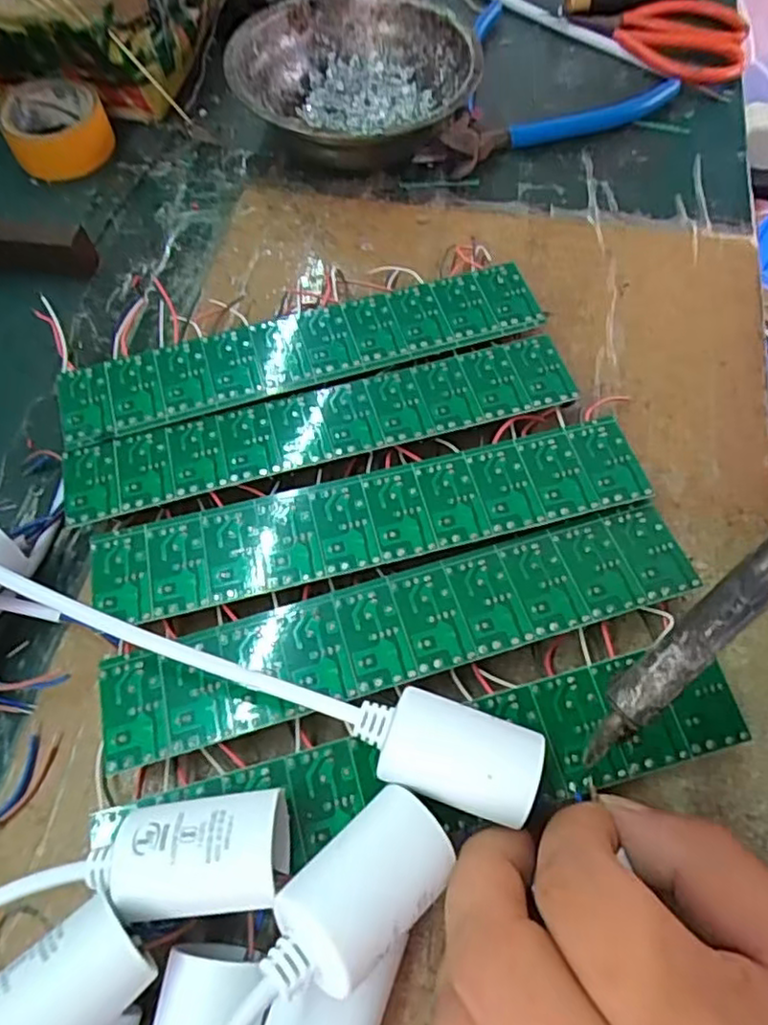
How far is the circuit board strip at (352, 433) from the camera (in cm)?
25.7
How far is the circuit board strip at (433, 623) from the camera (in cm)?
22.0
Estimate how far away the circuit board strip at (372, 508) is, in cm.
23.6
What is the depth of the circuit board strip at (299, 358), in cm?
27.9
